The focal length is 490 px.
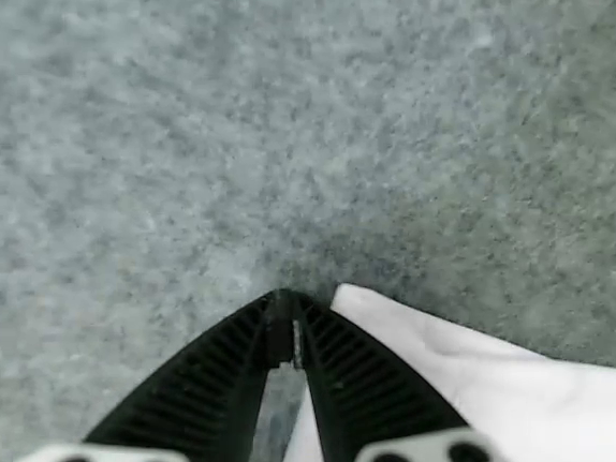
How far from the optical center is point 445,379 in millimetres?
126

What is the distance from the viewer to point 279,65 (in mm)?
102

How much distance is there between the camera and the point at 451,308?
0.124 m

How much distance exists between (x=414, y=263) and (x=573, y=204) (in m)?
0.040

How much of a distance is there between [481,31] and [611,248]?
0.063 metres

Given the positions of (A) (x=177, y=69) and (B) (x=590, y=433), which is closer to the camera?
(A) (x=177, y=69)

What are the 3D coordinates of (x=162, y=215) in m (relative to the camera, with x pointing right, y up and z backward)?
(-0.033, 0.003, -0.111)

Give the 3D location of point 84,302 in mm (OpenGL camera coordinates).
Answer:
(-53, -17, -117)

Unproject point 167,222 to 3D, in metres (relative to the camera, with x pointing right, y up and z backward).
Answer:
(-0.032, 0.002, -0.112)

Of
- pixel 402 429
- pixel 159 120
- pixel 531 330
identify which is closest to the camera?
pixel 402 429

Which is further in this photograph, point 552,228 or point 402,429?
point 552,228

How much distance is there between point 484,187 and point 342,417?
2.45 inches

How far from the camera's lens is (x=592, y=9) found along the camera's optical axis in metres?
0.102

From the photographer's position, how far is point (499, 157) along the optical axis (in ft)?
0.367

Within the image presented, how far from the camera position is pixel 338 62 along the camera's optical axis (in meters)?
0.102

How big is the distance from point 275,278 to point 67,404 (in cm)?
6.3

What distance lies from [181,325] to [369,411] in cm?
5.5

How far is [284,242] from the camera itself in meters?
0.115

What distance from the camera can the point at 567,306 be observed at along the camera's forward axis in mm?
126

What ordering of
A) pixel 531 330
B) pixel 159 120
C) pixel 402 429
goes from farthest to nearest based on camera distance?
pixel 531 330 > pixel 159 120 > pixel 402 429

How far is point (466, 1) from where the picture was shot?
0.101 meters

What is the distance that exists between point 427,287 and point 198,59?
75 mm
